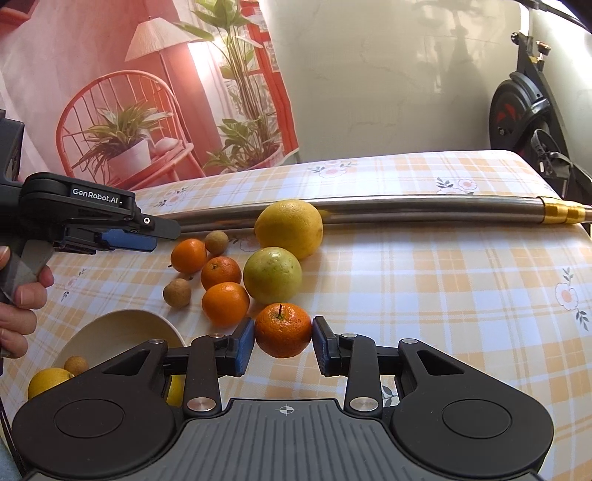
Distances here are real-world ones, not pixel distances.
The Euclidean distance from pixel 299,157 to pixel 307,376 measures 123.2 centimeters.
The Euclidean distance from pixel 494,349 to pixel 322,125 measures 129.4 centimeters.
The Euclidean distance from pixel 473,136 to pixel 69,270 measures 162.8 centimeters.
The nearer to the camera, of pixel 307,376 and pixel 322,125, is pixel 307,376.
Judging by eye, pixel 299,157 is 127.0 centimeters from the camera.
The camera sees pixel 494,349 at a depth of 14.7 centimeters.
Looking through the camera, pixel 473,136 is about 104.8 centimeters away.
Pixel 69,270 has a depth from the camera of 38.4 centimeters.
